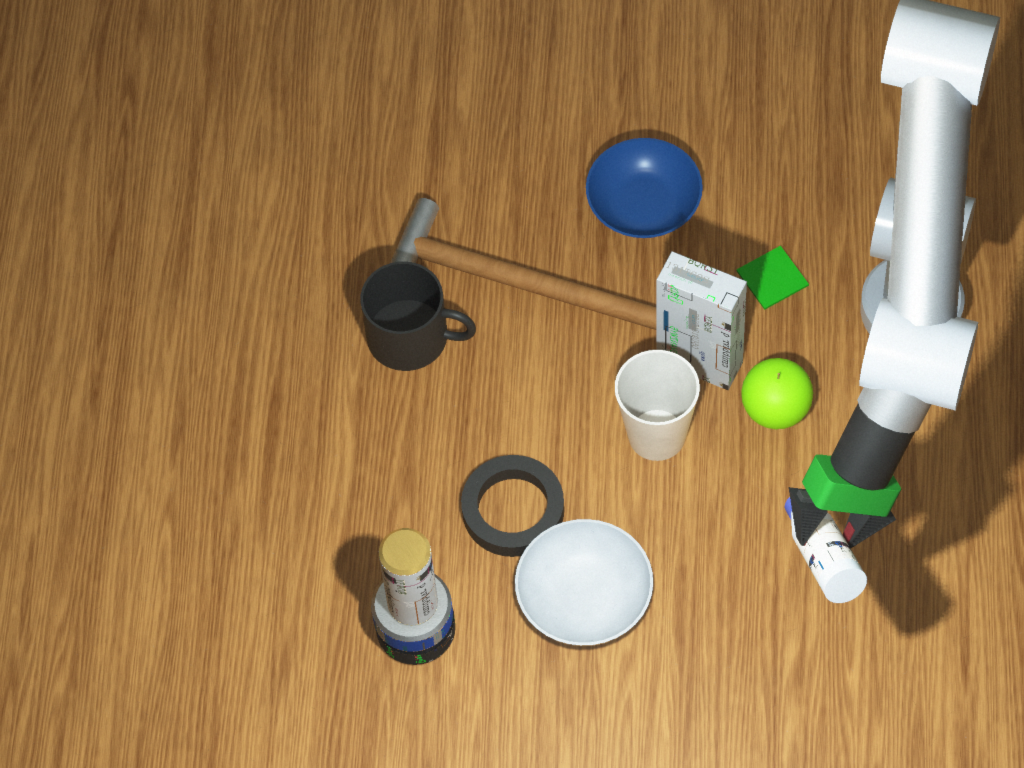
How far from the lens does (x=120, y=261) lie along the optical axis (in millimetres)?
3787

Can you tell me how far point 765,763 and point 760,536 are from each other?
10.29 inches

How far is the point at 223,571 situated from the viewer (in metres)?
3.601

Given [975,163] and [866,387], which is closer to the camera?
[866,387]

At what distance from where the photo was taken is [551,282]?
372.4 centimetres

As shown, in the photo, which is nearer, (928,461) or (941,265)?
(941,265)

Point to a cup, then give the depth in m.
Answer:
[657, 402], 3.656 m

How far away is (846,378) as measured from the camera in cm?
368.2

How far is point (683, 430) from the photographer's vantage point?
141.24 inches

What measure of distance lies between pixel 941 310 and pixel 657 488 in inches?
22.60

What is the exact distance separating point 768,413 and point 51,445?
79.1 centimetres

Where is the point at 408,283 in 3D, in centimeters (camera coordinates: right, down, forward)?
(-11.5, -11.2, 371.1)

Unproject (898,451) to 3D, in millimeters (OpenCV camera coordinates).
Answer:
(372, 65, 3204)

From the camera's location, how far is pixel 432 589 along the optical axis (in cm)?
344.0

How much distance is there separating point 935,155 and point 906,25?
0.125 meters

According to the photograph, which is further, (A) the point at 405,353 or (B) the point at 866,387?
(A) the point at 405,353

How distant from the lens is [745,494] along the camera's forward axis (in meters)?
3.621

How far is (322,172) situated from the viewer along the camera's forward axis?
3.832 meters
